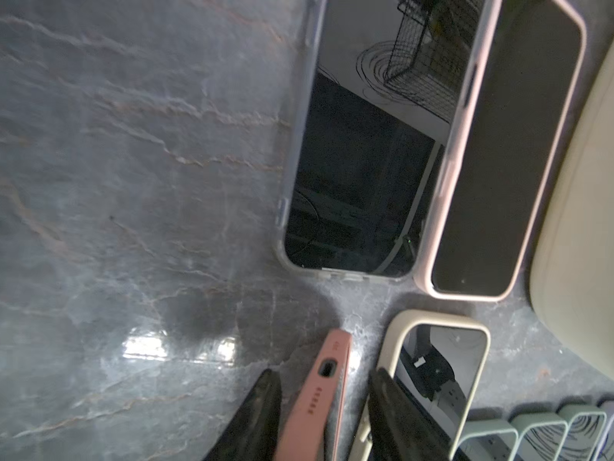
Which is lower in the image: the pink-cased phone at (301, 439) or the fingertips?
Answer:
the pink-cased phone at (301, 439)
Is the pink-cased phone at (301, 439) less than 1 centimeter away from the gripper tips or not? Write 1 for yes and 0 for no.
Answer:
0
